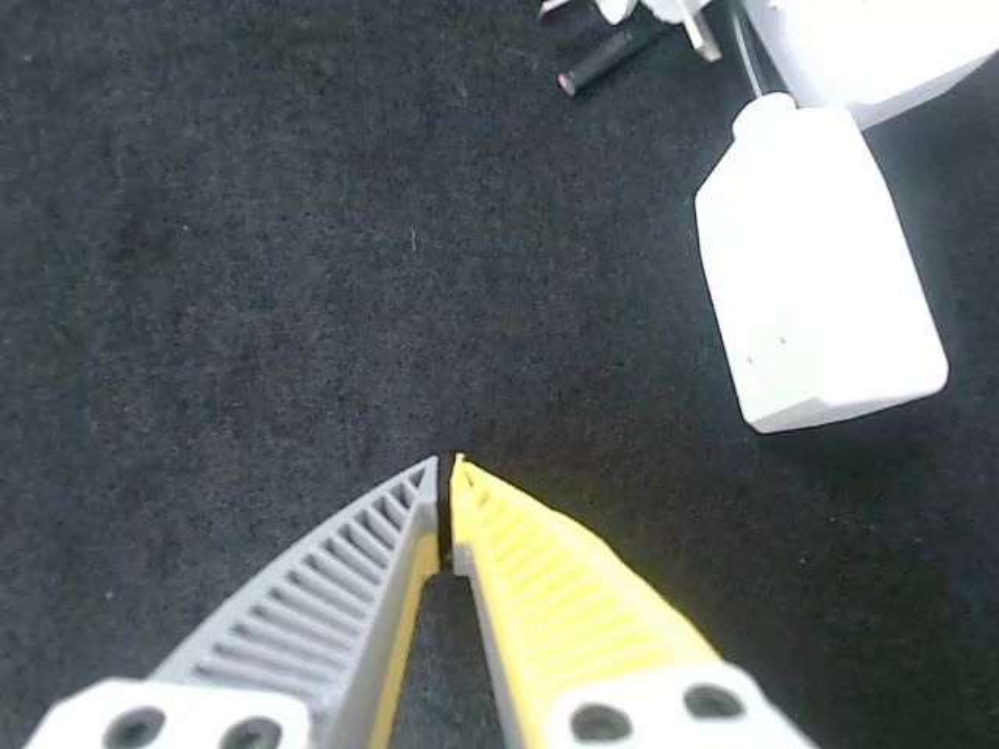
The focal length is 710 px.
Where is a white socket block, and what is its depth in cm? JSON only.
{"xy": [831, 339], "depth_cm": 10.4}
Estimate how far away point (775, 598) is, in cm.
13.1
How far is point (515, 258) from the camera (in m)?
0.137
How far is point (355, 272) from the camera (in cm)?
13.7
